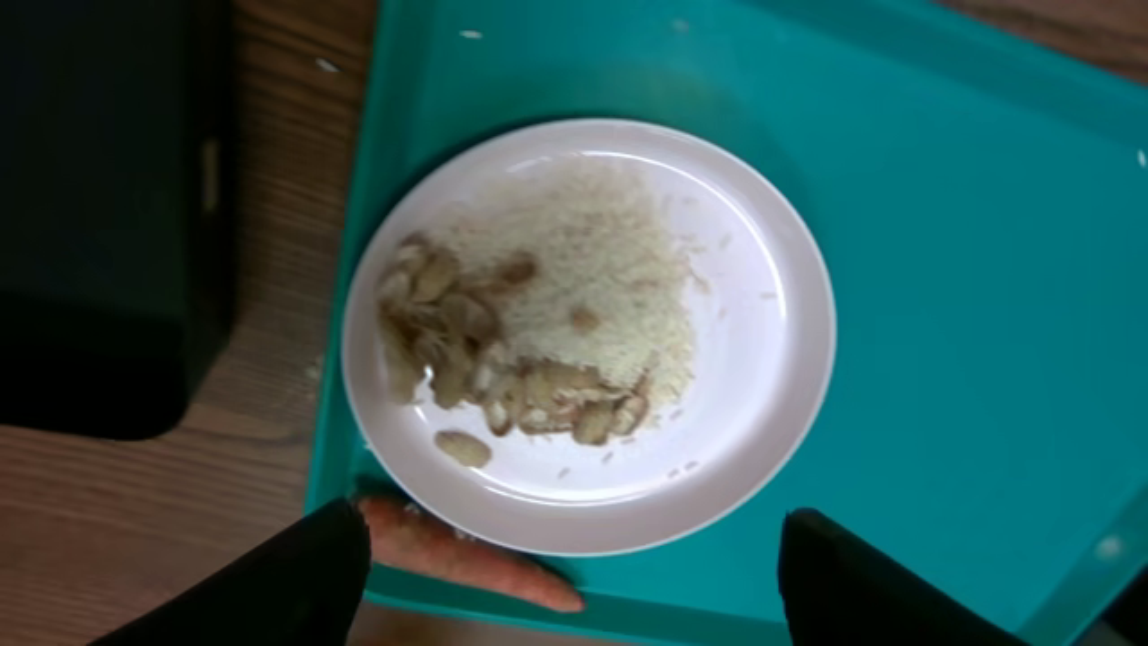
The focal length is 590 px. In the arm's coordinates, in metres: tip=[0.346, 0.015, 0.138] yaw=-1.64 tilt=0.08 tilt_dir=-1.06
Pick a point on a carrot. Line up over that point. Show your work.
Carrot: at (420, 546)
Going straight down, the gripper lands at: (549, 277)
Gap right in the picture ≈ -0.059 m
Gap up in the picture ≈ -0.124 m
Picture right, in the arm's axes = (cos(yaw), sin(yaw)) = (cos(-1.64), sin(-1.64)) = (-0.069, -0.998)
Picture up, in the arm's axes = (-sin(yaw), cos(yaw)) = (0.998, -0.069)
Move = gap right × picture right + gap up × picture up = -0.059 × (-0.069, -0.998) + (-0.124) × (0.998, -0.069) = (-0.120, 0.067) m
Target = tip + move = (0.346, 0.015) + (-0.120, 0.067) = (0.226, 0.082) m
Distance to move = √((-0.120)² + 0.067²) = 0.137 m
Already lined up (within 0.02 m)? 0.137 ≥ 0.02, so no
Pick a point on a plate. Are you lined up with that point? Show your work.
Plate: at (564, 499)
Going straight down, the gripper lands at: (549, 277)
Gap right in the picture ≈ 0.006 m
Gap up in the picture ≈ -0.112 m
Picture right, in the arm's axes = (cos(yaw), sin(yaw)) = (cos(-1.64), sin(-1.64)) = (-0.069, -0.998)
Picture up, in the arm's axes = (-sin(yaw), cos(yaw)) = (0.998, -0.069)
Move = gap right × picture right + gap up × picture up = 0.006 × (-0.069, -0.998) + (-0.112) × (0.998, -0.069) = (-0.112, 0.002) m
Target = tip + move = (0.346, 0.015) + (-0.112, 0.002) = (0.234, 0.017) m
Distance to move = √((-0.112)² + 0.002²) = 0.112 m
Lined up (within 0.02 m)? 0.112 ≥ 0.02, so no
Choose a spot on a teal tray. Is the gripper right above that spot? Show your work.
Teal tray: at (951, 146)
Going straight down, the gripper lands at: (549, 277)
Gap right in the picture ≈ 0.150 m
Gap up in the picture ≈ 0.045 m
Picture right, in the arm's axes = (cos(yaw), sin(yaw)) = (cos(-1.64), sin(-1.64)) = (-0.069, -0.998)
Picture up, in the arm's axes = (-sin(yaw), cos(yaw)) = (0.998, -0.069)
Move = gap right × picture right + gap up × picture up = 0.150 × (-0.069, -0.998) + 0.045 × (0.998, -0.069) = (0.035, -0.153) m
Target = tip + move = (0.346, 0.015) + (0.035, -0.153) = (0.381, -0.138) m
Distance to move = √(0.035² + (-0.153)²) = 0.157 m
Lined up (within 0.02 m)? 0.157 ≥ 0.02, so no
